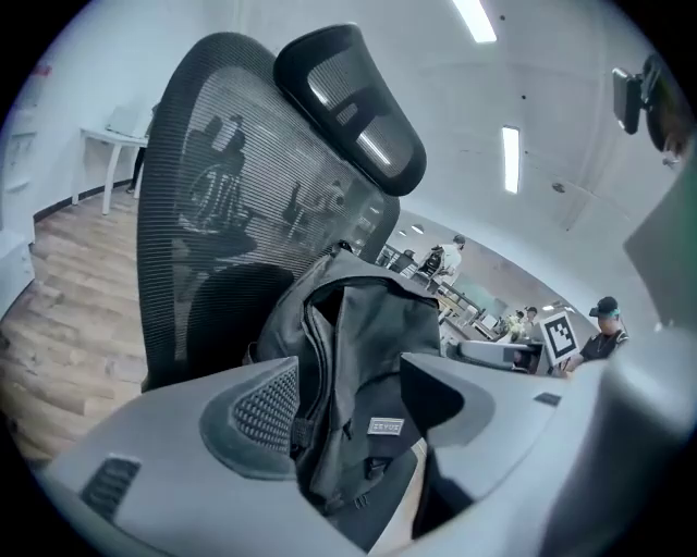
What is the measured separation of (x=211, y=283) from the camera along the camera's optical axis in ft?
0.606

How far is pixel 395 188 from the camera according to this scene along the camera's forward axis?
35.3cm

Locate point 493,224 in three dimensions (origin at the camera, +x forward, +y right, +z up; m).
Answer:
(2.738, 3.015, 1.118)

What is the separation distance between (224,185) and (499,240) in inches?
163.00

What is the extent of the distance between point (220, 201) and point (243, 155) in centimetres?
6.5

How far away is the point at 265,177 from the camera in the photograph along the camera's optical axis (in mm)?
188

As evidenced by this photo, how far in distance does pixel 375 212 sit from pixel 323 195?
0.524 ft

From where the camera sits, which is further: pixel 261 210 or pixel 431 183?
pixel 431 183

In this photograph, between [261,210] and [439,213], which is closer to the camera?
[261,210]

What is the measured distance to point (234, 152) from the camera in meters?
0.144

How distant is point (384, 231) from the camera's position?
1.472 ft

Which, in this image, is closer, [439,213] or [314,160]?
[314,160]

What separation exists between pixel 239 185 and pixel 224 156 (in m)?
0.040

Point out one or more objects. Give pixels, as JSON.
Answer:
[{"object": "bag", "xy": [349, 347]}]

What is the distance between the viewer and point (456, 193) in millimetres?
3223

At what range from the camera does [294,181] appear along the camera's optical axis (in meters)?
0.223

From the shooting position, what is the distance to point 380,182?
337mm

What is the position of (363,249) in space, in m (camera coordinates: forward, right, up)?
(0.414, 0.031, 0.071)
